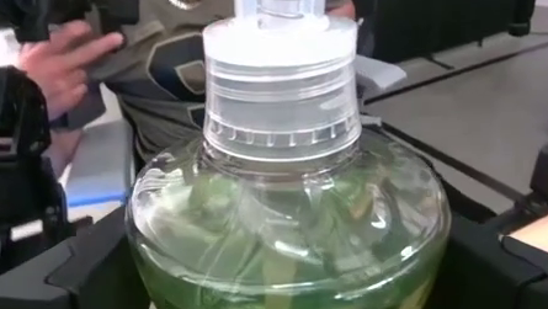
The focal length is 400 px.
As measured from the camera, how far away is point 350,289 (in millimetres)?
65

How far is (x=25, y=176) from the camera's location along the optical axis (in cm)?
34.9

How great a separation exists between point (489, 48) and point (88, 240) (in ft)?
12.554

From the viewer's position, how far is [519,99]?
2.521 meters

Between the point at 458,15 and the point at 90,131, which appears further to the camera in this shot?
the point at 458,15

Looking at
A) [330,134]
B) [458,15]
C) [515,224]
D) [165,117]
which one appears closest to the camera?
[330,134]

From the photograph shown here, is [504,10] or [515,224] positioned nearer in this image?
[515,224]

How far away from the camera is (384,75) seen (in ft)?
2.832

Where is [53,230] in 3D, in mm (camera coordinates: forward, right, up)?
(374, -213, -74)

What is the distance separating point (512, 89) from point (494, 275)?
3.001m

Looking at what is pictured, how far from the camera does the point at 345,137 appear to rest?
0.242ft

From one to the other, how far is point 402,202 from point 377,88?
31.47 inches

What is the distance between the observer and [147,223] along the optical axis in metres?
0.074

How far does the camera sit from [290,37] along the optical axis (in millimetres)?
66

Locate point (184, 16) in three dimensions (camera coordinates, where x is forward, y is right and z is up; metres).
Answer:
(0.609, -0.140, 0.214)

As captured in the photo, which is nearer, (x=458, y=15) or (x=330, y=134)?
(x=330, y=134)

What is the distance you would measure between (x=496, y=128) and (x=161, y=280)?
98.22 inches

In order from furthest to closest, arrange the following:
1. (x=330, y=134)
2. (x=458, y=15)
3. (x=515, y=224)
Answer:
(x=458, y=15) → (x=515, y=224) → (x=330, y=134)

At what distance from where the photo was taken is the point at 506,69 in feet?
9.651

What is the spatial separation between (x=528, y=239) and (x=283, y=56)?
36.1cm

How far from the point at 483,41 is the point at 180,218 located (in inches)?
148.67

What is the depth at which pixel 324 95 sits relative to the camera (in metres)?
0.068

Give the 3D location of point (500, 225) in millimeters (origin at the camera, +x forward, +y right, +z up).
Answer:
(363, 193, -61)
